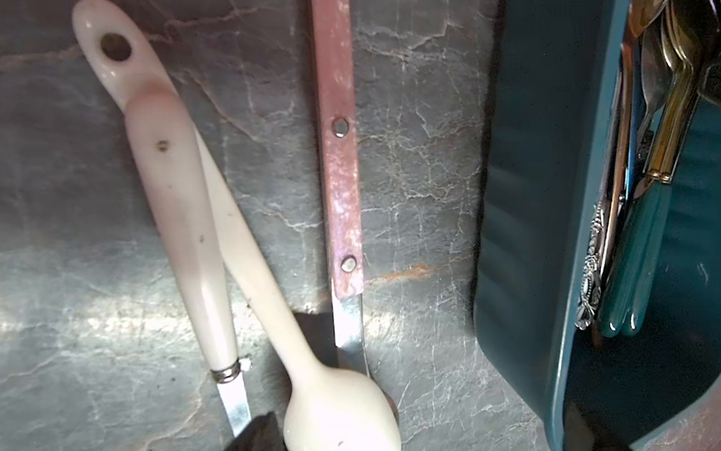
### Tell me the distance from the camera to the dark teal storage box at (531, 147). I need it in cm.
14.4

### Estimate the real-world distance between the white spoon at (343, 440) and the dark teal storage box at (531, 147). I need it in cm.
11.9

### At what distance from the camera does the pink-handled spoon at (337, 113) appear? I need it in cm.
14.0

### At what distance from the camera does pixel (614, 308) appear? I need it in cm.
21.1

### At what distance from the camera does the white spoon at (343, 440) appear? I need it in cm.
16.0

